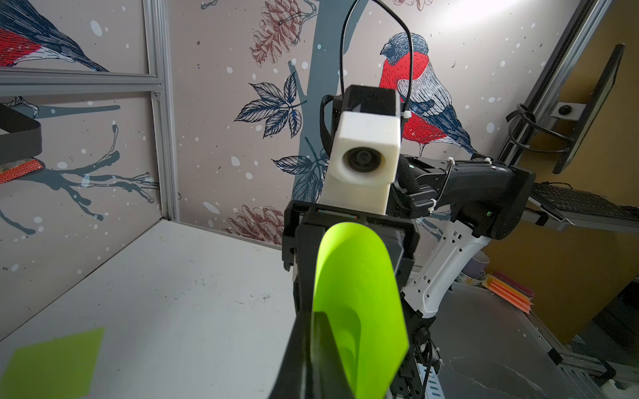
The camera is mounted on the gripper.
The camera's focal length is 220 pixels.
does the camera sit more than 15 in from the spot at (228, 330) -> Yes
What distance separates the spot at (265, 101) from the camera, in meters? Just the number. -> 0.653
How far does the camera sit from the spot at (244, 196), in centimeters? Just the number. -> 78.6
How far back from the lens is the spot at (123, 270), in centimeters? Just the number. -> 57.3
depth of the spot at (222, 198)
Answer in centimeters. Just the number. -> 79.8
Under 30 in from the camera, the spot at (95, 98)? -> Yes
